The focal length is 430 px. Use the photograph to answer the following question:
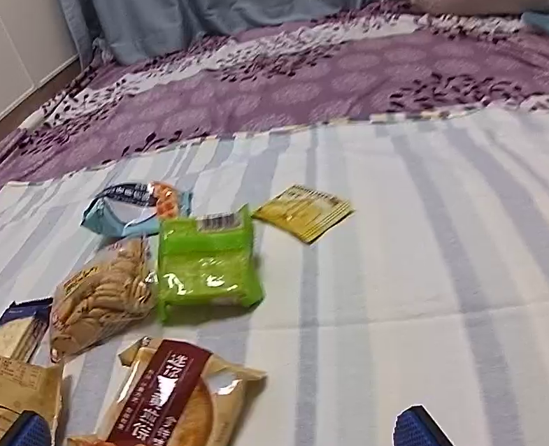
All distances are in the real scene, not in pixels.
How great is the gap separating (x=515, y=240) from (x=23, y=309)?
0.380m

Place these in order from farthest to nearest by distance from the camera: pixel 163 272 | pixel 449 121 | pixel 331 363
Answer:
pixel 449 121, pixel 163 272, pixel 331 363

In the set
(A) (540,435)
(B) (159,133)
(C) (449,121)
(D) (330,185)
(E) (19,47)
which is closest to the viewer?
(A) (540,435)

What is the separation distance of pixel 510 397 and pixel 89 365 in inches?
10.25

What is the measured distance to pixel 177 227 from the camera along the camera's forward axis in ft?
0.928

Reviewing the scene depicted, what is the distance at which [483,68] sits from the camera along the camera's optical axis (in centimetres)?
78.3

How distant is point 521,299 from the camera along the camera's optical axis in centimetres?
22.8

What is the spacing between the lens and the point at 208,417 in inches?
7.45

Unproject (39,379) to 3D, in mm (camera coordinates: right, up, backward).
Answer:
(-148, -96, -230)

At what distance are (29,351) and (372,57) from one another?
89.8 cm

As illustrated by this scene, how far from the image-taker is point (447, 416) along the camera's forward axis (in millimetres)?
183

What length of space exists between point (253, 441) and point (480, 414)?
4.54 inches

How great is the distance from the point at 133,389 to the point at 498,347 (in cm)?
19.2

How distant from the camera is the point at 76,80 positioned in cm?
131.3

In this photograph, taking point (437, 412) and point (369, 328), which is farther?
point (369, 328)

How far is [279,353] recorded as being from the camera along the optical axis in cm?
24.0

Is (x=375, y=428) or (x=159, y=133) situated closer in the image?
(x=375, y=428)

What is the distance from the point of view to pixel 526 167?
35.5cm

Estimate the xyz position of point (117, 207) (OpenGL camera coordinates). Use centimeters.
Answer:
(-15.0, 1.8, -39.5)

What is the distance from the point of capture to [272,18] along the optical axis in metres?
1.357

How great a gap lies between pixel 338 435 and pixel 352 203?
208 millimetres

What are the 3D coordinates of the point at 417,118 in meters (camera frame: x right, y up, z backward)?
(0.224, 0.168, -0.639)

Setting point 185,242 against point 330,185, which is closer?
point 185,242
